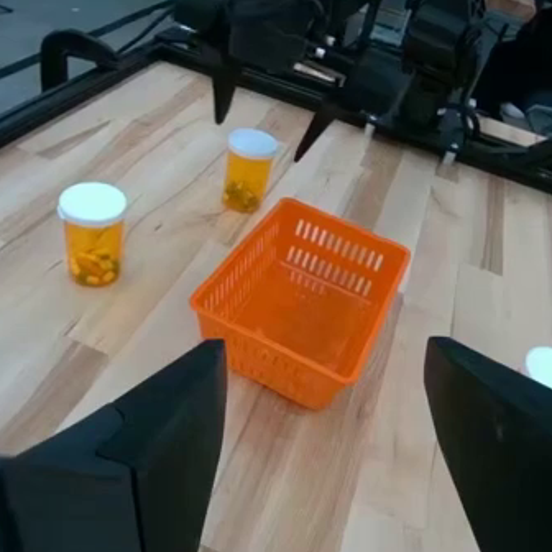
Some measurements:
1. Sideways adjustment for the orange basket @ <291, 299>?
Left: 0.4 centimeters.
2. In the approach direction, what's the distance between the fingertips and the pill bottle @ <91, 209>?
25.7 centimeters.
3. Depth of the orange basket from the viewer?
43.1 centimeters.
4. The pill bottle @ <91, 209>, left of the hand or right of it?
Left.
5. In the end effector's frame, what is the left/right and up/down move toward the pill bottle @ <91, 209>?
Left: 14.1 centimeters, then down: 3.0 centimeters.
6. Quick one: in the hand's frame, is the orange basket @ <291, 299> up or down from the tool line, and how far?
Down: 11.5 centimeters.
